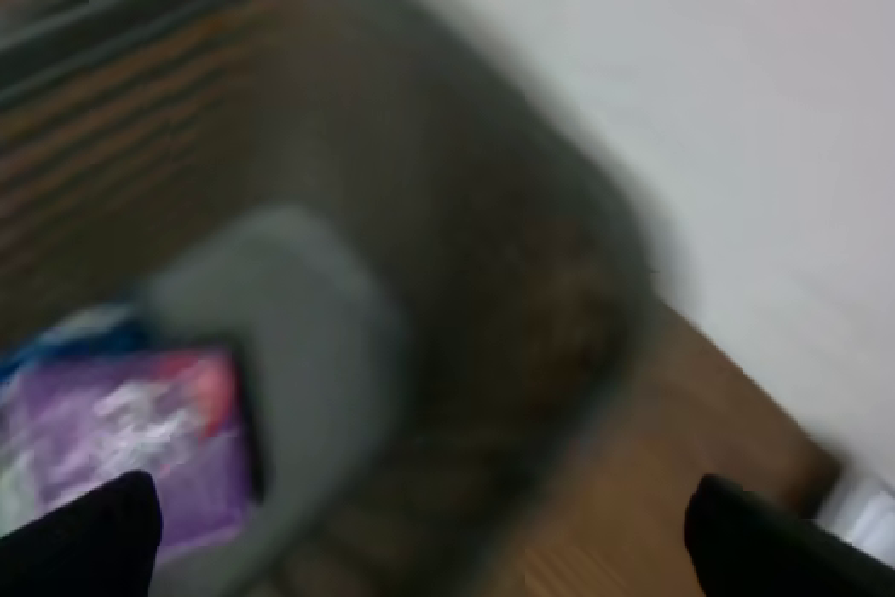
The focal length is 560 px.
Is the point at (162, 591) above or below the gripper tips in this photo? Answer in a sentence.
The point at (162, 591) appears below the gripper tips in the photo.

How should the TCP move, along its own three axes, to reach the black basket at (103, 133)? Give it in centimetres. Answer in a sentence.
In the end effector's frame, the offset from the fingertips to the black basket at (103, 133) is 15.6 cm to the left, 3.0 cm up and 21.0 cm forward.

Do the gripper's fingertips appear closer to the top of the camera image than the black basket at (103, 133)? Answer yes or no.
No.

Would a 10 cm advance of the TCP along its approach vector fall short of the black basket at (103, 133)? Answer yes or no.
Yes.

